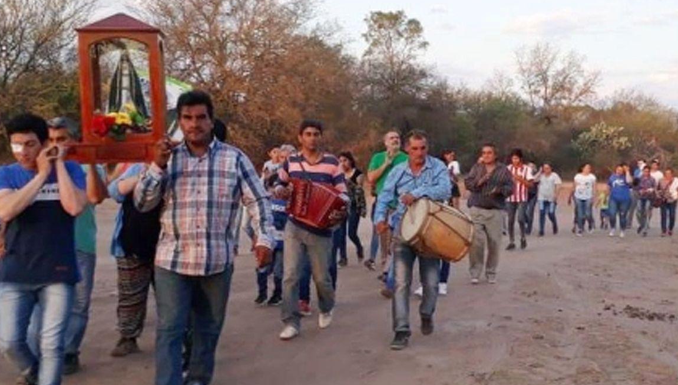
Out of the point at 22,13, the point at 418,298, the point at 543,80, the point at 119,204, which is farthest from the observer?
the point at 543,80

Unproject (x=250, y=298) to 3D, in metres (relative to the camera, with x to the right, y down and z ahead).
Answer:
(-0.98, 1.18, 10.74)

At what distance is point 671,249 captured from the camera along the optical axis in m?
18.5

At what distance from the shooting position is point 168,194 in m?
5.94

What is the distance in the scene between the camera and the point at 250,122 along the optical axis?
37.4 m

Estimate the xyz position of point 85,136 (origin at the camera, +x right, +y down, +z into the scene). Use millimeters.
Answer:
(-1564, -345, 5952)

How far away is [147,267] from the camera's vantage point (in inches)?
293

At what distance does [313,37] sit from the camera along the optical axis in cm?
3896

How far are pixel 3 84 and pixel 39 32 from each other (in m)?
2.46

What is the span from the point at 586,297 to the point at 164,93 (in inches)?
268

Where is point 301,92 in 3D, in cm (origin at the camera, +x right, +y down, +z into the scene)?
(-147, -388, 3782)

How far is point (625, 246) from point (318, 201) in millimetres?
12148

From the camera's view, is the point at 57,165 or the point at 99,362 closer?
the point at 57,165

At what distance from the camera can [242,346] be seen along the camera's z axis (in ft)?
26.9

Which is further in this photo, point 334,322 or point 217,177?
point 334,322

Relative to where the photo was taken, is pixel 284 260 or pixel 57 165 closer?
pixel 57 165

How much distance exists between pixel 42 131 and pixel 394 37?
4589cm

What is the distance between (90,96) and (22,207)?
2.97 feet

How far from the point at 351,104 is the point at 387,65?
687cm

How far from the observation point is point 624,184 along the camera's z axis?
71.5 ft

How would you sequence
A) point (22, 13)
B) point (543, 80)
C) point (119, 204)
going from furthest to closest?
point (543, 80) > point (22, 13) > point (119, 204)

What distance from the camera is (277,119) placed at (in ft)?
122

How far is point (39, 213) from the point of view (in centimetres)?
570
